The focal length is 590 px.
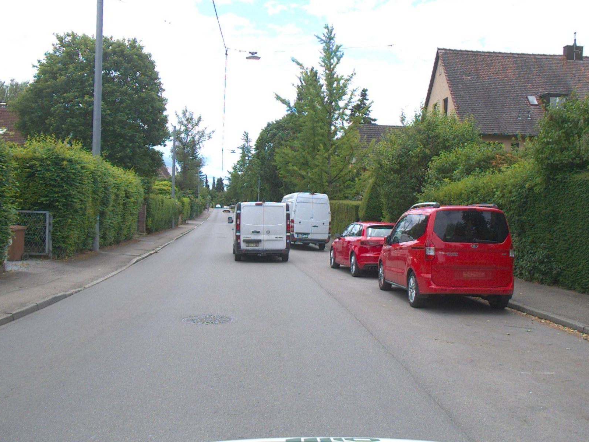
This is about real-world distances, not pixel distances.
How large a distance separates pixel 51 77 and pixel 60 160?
20095 mm

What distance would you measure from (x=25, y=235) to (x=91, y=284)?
15.6 feet

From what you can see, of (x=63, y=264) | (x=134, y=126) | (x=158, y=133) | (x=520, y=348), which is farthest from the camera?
(x=134, y=126)

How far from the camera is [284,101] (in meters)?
48.1

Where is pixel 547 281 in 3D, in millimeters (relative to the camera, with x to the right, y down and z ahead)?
(5429, 1227, 12695)

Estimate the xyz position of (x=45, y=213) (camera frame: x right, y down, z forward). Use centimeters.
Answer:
(-709, -20, 1699)

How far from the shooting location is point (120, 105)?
1579 inches

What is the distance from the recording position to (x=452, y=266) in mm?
9719

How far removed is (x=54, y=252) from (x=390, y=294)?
33.9ft

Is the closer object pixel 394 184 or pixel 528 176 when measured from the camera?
pixel 528 176

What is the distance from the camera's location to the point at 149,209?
3715 centimetres

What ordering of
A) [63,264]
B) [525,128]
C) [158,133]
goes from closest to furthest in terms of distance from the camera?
[63,264] → [525,128] → [158,133]

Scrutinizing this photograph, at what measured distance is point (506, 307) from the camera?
10.0 m

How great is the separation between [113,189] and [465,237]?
1526 cm

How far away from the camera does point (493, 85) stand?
35279mm

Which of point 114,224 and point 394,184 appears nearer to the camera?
point 114,224

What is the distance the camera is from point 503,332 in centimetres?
808

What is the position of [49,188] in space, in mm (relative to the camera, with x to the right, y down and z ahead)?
(-6912, -882, 16888)

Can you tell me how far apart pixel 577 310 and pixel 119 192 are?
18676mm

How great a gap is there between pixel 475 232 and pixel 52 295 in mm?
7473

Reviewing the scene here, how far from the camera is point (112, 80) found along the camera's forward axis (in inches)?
1388

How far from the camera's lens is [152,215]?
37.8 metres

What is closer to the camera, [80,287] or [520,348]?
[520,348]
